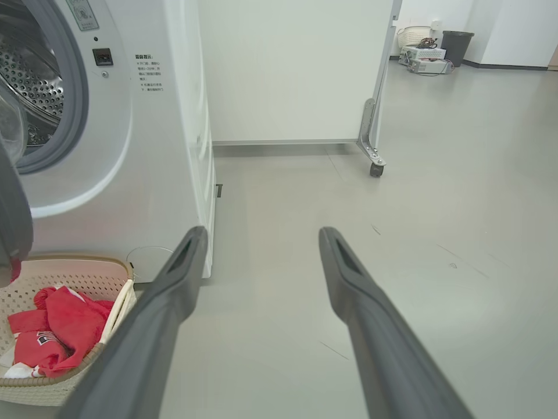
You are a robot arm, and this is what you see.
Input: How far from the camera would you say pixel [124, 42] is, in millimetres? Reply in plain English.
Output: About 310 millimetres from the camera.
Input: Of the washing machine seen at [158, 146] and pixel [384, 147], which is a longer way from the camera? Reply in plain English.
Output: Looks like pixel [384, 147].
Input: What's the range from the camera to the clothes seen at [65, 331], in millimetres? Reply in plain English.
Output: Maybe 368 millimetres.
Input: depth of pixel [122, 76]
[millimetres] Reply in plain English.
Output: 342 millimetres.
Input: what depth is pixel [217, 181] at
[millimetres] Reply in plain English.
Output: Around 948 millimetres.
Input: What distance is pixel [14, 304] from the camera at, in millimetres? Reply in plain English.
Output: 458 millimetres, roughly.
